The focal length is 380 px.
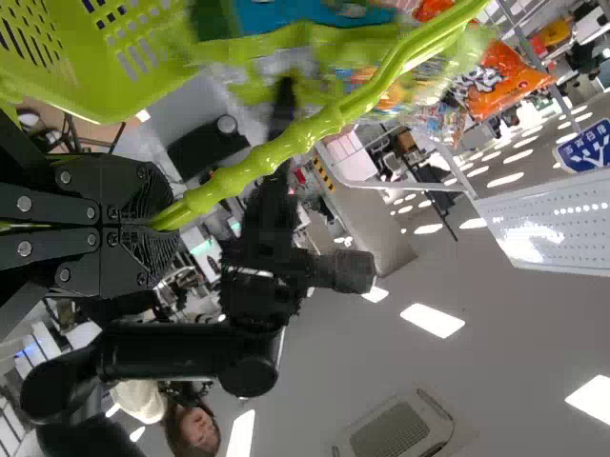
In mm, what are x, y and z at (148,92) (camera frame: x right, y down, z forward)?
(-169, -143, 402)

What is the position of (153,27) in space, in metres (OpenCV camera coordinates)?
(-0.158, -0.208, 0.390)

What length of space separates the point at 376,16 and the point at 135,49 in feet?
0.887

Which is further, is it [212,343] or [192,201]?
[212,343]

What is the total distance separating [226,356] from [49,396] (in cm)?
25.1

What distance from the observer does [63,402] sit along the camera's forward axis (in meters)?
0.481

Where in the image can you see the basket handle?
(324, 124)

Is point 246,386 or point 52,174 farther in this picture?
point 246,386

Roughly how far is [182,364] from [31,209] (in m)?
0.389

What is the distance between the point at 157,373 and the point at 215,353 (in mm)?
88

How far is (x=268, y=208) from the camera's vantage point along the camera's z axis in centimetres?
36.3

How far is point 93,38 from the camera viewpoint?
1.240 ft

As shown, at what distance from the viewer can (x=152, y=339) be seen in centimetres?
48.0

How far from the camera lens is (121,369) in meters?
0.482

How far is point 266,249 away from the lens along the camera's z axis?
1.236 ft

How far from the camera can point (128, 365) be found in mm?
480

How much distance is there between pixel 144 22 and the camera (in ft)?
1.276
